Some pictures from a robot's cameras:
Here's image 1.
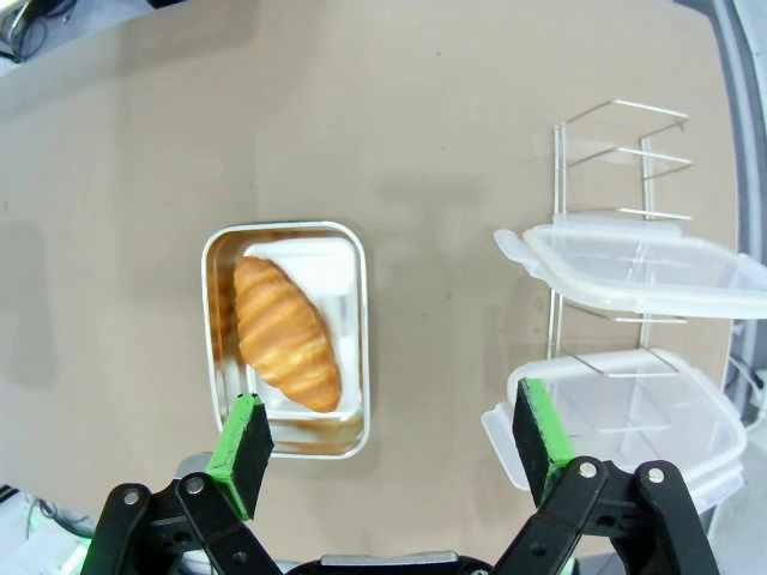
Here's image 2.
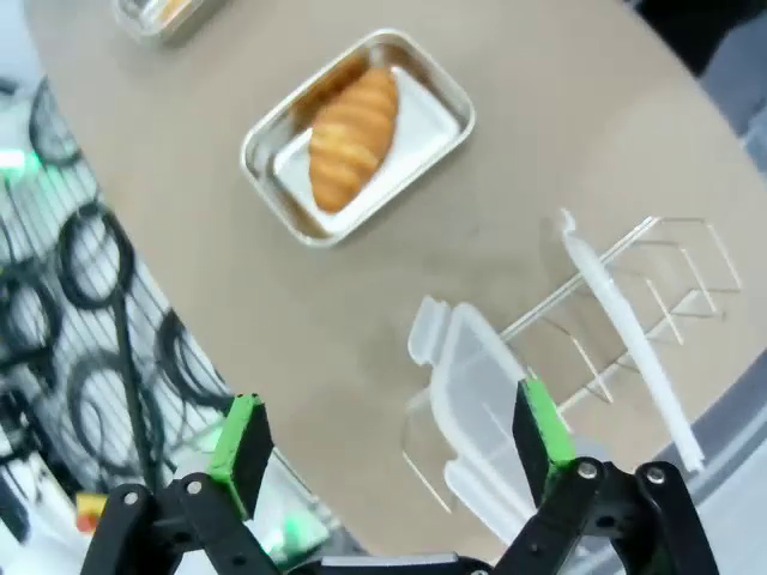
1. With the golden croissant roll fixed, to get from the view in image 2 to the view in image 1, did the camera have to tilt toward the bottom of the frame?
no
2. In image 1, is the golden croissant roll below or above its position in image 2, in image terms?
below
